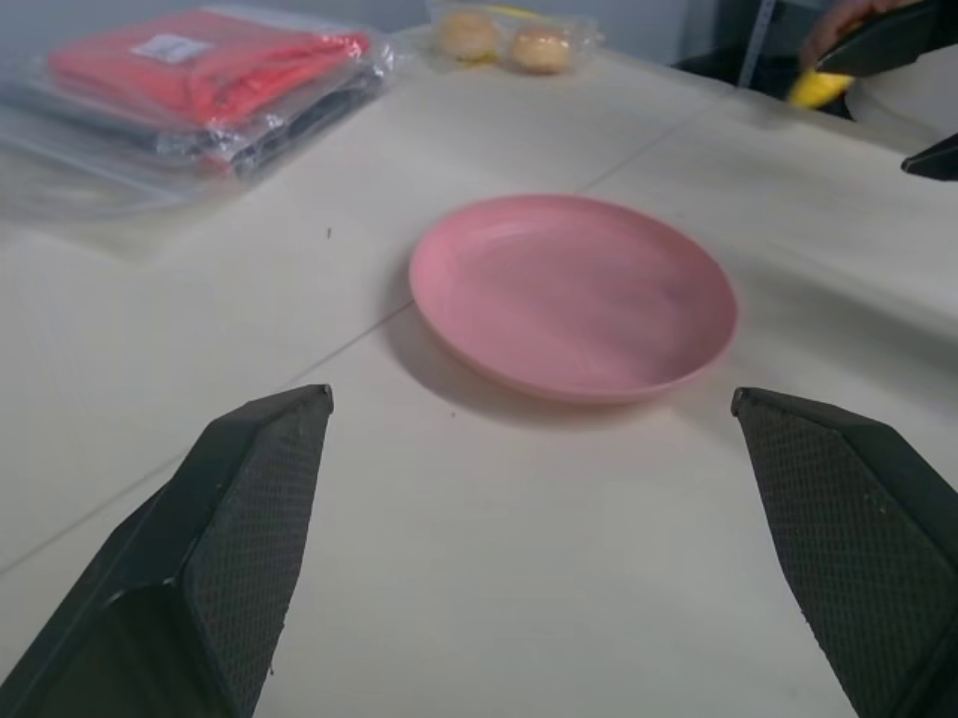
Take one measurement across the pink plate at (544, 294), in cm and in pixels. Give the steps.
Physical size ~ 18.6 cm
Endpoints: (409, 267), (734, 332)
Apparent size = sqrt((734 - 409)**2 + (332 - 267)**2) = 331 px
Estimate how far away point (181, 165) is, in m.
0.44
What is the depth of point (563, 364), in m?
0.32
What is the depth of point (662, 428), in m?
0.30
